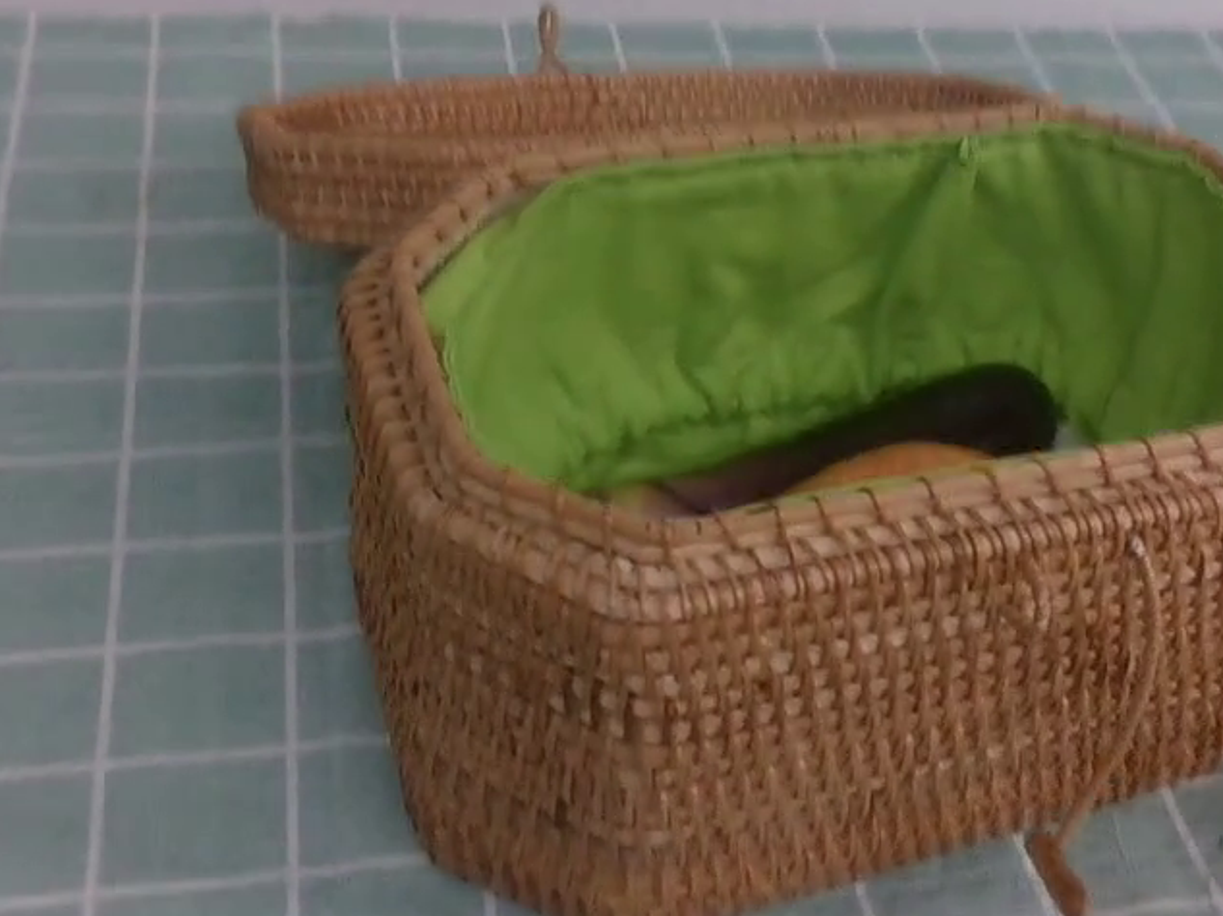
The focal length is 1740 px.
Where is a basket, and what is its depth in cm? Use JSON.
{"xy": [752, 702], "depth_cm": 39.5}
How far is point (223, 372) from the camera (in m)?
0.59
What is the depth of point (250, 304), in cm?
62.2
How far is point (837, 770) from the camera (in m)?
0.42
